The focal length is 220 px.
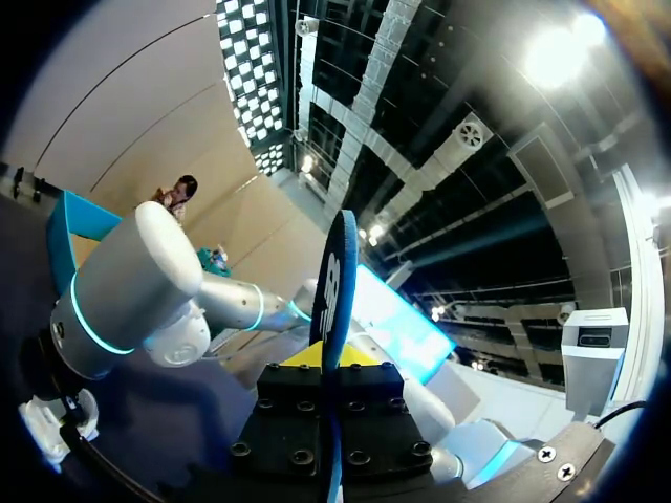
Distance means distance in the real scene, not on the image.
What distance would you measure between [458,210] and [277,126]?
641.4 cm

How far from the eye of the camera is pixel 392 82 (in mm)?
3756

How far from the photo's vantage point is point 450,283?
6643 millimetres

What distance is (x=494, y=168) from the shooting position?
11.726ft

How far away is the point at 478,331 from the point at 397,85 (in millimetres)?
8198

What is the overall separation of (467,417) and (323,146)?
7.90 metres

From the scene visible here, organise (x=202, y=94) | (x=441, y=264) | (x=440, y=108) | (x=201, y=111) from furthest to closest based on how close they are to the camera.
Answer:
(x=441, y=264), (x=440, y=108), (x=201, y=111), (x=202, y=94)

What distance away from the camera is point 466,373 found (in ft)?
7.34

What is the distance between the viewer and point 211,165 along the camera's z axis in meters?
2.07

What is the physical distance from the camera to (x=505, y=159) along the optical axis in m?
3.25

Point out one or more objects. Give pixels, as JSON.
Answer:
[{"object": "insole", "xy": [336, 283]}]

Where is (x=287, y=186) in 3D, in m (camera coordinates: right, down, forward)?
(-1.818, -2.818, 8.398)

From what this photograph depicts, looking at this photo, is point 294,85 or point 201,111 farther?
point 294,85

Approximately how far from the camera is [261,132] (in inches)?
250.63

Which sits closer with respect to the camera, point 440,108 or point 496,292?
point 440,108

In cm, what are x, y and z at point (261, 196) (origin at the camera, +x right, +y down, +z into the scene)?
(-87.1, -73.1, 252.5)

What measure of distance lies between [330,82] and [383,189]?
3.58m

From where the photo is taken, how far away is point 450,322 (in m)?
7.50
